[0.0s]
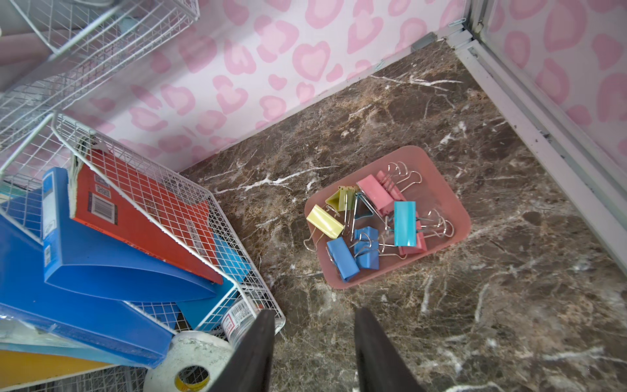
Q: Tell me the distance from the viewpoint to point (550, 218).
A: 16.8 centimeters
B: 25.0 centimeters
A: B
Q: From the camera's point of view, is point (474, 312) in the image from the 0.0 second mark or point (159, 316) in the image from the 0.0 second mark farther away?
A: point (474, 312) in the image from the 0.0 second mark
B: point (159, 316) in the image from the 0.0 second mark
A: B
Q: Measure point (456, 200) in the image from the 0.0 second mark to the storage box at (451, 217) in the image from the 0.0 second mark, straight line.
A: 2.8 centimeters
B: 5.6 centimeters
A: A
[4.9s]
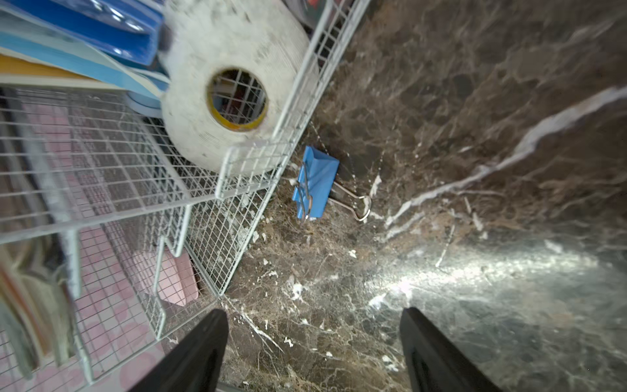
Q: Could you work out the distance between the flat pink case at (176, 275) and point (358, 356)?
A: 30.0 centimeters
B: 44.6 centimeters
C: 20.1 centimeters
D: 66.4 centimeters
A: A
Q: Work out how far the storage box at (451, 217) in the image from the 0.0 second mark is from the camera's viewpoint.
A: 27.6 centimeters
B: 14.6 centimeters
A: A
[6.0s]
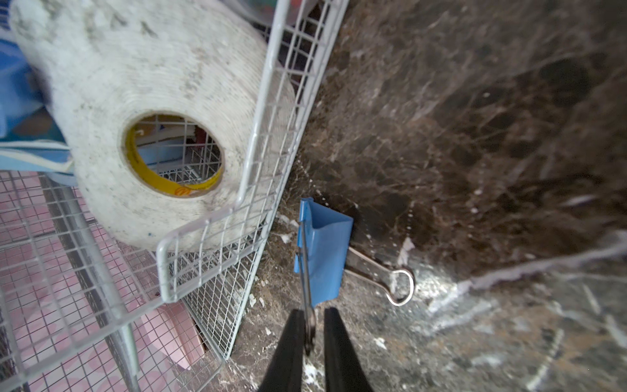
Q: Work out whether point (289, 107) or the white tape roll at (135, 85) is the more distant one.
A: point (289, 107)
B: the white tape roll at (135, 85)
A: A
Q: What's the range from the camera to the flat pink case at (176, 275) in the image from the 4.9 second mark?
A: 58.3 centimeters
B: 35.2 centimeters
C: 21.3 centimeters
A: B
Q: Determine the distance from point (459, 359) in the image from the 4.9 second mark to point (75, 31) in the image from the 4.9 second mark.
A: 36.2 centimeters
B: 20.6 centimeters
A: B
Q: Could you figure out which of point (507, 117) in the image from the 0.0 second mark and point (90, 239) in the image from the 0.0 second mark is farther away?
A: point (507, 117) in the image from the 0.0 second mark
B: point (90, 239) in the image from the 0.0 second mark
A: A
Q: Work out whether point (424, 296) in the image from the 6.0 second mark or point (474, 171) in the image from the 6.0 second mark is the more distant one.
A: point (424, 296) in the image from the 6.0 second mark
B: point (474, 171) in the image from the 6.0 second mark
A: A
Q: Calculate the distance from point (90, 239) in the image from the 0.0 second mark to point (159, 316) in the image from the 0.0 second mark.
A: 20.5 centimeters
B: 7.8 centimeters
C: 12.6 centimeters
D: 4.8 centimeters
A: C
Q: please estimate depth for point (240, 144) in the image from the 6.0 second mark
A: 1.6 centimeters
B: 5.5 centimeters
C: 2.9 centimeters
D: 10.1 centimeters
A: D
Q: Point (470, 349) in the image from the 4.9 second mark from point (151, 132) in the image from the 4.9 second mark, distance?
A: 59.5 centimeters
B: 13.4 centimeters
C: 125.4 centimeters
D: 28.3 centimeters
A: D
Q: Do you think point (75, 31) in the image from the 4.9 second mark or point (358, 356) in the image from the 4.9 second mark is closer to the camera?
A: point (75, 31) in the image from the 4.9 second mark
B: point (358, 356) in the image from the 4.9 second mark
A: A
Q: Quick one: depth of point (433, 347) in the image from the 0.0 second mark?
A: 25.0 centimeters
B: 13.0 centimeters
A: A
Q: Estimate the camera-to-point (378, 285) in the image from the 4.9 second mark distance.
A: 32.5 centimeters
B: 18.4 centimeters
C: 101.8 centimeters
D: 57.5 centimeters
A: B
